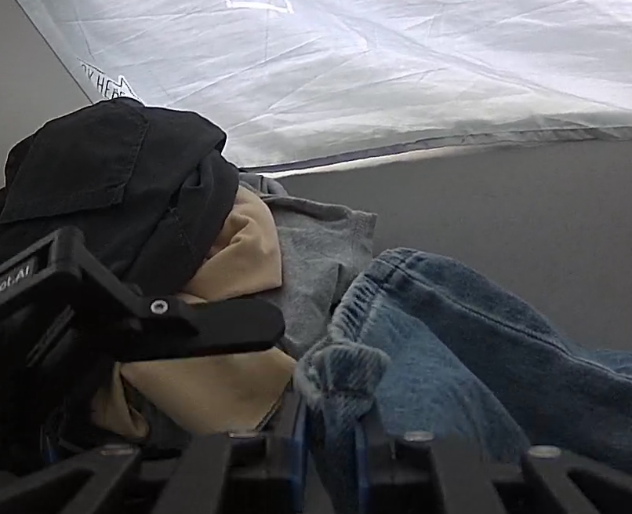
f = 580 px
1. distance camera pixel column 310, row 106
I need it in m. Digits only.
0.564
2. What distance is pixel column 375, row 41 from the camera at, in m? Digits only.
0.480
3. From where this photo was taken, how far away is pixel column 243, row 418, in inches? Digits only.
11.9
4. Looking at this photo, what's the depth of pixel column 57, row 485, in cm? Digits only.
7.8
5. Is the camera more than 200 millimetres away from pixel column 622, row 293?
Yep
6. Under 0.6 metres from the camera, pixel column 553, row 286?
Yep
